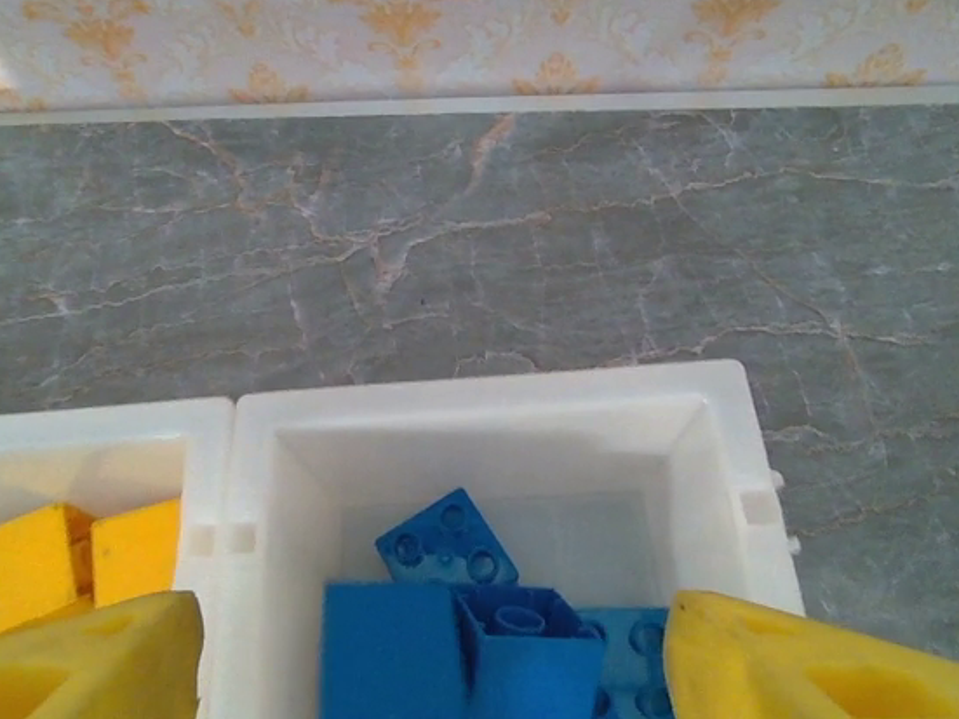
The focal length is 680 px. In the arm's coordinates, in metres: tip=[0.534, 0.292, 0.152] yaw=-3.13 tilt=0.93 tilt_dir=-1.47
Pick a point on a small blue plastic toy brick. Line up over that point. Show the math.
Small blue plastic toy brick: at (394, 679)
Where the gripper would land: (476, 660)
Error right in the image ≈ -0.020 m
Error up in the image ≈ -0.004 m
Image right, in the arm's axes = (cos(yaw), sin(yaw)) = (cos(-3.13), sin(-3.13)) = (-1.000, -0.012)
Image up, in the arm's axes = (-sin(yaw), cos(yaw)) = (0.012, -1.000)
Move = error right · image right + error up · image up = -0.020 · (-1.000, -0.012) + (-0.004) · (0.012, -1.000) = (0.020, 0.004) m
Goal = tip + move = (0.534, 0.292) + (0.020, 0.004) = (0.554, 0.296) m
Distance to move = √(0.020² + 0.004²) = 0.02040 m
Lined up to begin with (within 0.02 m)? 0.02040 ≥ 0.02, so no
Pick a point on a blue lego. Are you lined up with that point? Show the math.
Blue lego: at (533, 653)
Where the gripper would land: (476, 660)
Error right in the image ≈ 0.013 m
Error up in the image ≈ 0.002 m
Image right, in the arm's axes = (cos(yaw), sin(yaw)) = (cos(-3.13), sin(-3.13)) = (-1.000, -0.012)
Image up, in the arm's axes = (-sin(yaw), cos(yaw)) = (0.012, -1.000)
Move = error right · image right + error up · image up = 0.013 · (-1.000, -0.012) + 0.002 · (0.012, -1.000) = (-0.013, -0.002) m
Goal = tip + move = (0.534, 0.292) + (-0.013, -0.002) = (0.521, 0.290) m
Distance to move = √((-0.013)² + (-0.002)²) = 0.013 m
Lined up (within 0.02 m)? 0.013 < 0.02, so yes
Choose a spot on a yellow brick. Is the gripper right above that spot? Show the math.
Yellow brick: at (21, 573)
Where the gripper would land: (476, 660)
Error right in the image ≈ -0.133 m
Error up in the image ≈ 0.026 m
Image right, in the arm's axes = (cos(yaw), sin(yaw)) = (cos(-3.13), sin(-3.13)) = (-1.000, -0.012)
Image up, in the arm's axes = (-sin(yaw), cos(yaw)) = (0.012, -1.000)
Move = error right · image right + error up · image up = -0.133 · (-1.000, -0.012) + 0.026 · (0.012, -1.000) = (0.133, -0.024) m
Goal = tip + move = (0.534, 0.292) + (0.133, -0.024) = (0.667, 0.268) m
Distance to move = √(0.133² + (-0.024)²) = 0.135 m
Lined up (within 0.02 m)? 0.135 ≥ 0.02, so no
